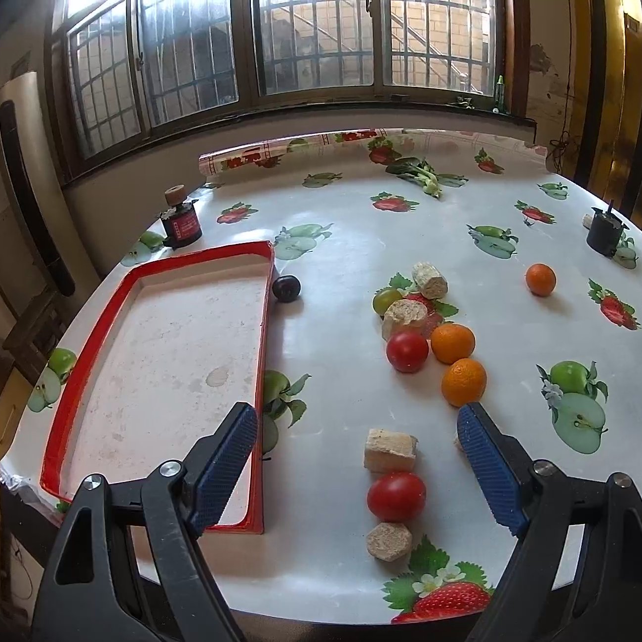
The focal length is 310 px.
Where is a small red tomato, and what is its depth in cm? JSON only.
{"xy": [397, 496], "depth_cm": 14.4}
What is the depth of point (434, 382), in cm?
22.7
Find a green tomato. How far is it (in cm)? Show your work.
Position in the image: (389, 295)
Edges: (374, 309), (396, 289)
Apparent size = √((396 - 374)² + (309 - 289)²) = 30 px
Real size ≈ 2.8 cm
Depth = focal length · real size / apparent size = 310 · 2.8 / 30 = 28.9 cm
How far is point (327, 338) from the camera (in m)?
0.264
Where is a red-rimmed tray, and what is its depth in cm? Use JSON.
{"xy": [173, 348], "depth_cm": 25.6}
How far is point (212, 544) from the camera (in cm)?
14.0
